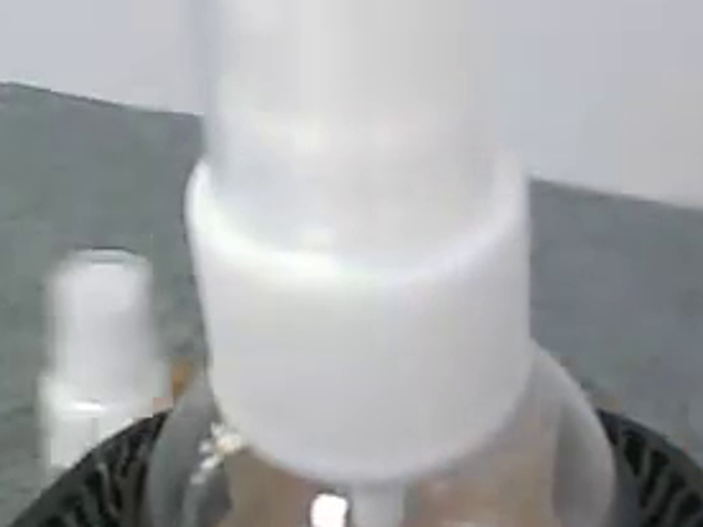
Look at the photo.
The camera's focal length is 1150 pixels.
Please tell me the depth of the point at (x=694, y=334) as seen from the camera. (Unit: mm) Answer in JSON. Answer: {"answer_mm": 428}
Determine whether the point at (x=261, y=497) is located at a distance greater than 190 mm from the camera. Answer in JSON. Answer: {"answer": false}
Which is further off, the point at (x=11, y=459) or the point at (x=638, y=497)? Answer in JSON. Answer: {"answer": "point at (x=11, y=459)"}
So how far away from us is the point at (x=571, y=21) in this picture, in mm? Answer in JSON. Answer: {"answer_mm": 489}
